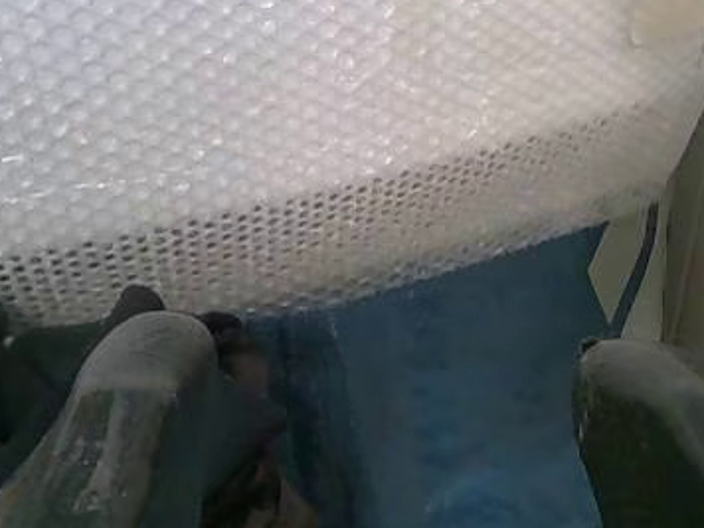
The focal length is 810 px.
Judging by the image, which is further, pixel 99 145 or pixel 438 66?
pixel 438 66

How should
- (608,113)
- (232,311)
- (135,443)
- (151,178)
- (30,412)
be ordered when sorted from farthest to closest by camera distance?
(608,113)
(232,311)
(151,178)
(30,412)
(135,443)

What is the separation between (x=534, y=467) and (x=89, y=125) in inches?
13.28

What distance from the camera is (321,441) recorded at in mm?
420

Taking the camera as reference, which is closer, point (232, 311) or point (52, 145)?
point (52, 145)

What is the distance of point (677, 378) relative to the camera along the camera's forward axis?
0.272 feet

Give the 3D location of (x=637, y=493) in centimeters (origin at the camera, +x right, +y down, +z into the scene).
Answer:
(2.9, 2.4, 8.3)

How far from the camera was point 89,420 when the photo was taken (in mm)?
70

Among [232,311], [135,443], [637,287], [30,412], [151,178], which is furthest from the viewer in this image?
[637,287]

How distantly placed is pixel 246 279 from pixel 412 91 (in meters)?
0.112

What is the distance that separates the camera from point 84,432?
6.8 centimetres

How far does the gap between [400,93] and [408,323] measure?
0.127 meters

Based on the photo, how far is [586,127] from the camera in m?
0.426

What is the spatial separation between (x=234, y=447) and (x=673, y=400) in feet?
0.603

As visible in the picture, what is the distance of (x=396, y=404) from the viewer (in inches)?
17.07

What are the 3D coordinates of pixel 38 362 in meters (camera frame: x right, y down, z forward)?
(-0.116, 0.037, 0.291)

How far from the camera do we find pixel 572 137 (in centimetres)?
42.4

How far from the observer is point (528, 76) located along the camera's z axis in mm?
388

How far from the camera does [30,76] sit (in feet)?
0.927

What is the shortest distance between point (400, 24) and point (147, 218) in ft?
0.436

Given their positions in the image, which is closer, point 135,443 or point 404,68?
point 135,443

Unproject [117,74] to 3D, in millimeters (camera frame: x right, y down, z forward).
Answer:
(-87, -70, 294)

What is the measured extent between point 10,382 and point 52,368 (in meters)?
0.018
